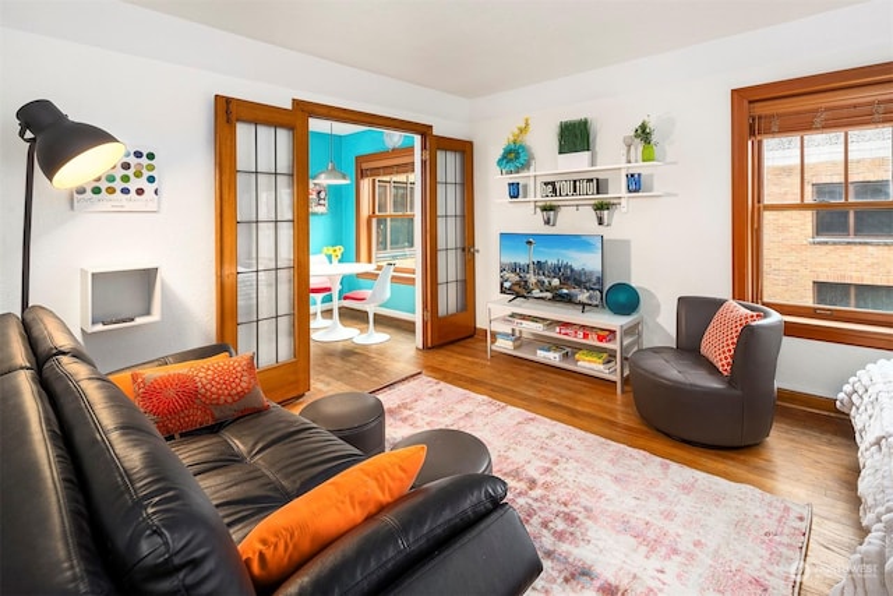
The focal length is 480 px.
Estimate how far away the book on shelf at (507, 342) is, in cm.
457.4
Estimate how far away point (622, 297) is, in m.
3.91
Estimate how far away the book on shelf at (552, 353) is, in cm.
427.0
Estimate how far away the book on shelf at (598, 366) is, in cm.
391.2
